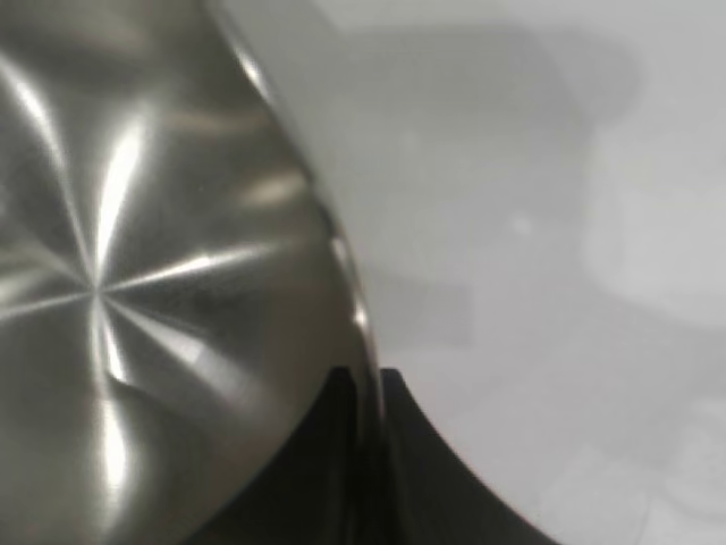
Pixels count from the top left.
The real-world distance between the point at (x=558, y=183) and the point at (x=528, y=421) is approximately 3.4 inches.
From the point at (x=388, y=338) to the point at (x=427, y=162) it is 2.7 inches.
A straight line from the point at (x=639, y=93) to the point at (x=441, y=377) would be 4.7 inches long.
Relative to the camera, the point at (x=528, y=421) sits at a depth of 8.5 inches.
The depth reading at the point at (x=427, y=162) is 8.2 inches.
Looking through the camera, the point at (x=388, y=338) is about 8.7 inches away.
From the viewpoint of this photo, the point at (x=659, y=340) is 7.9 inches away.
